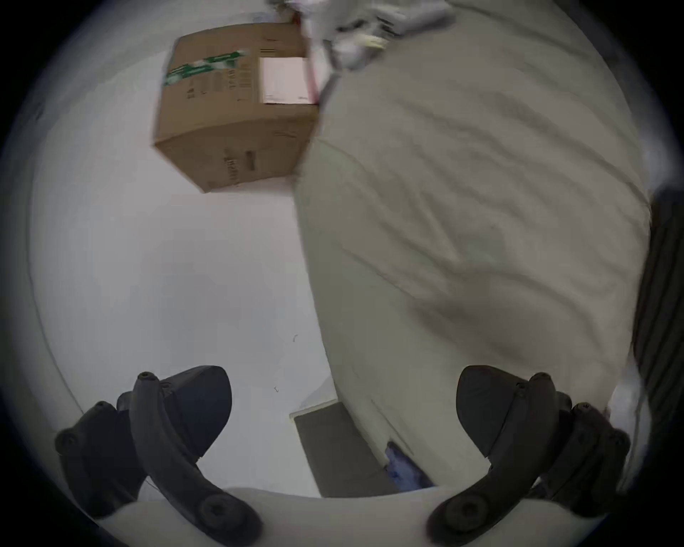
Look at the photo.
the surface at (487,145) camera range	14.2 cm.
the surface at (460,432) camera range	23.5 cm.
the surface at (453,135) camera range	17.2 cm.
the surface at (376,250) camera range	40.1 cm.
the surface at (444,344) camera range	27.4 cm.
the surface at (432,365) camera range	30.6 cm.
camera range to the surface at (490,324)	19.4 cm.
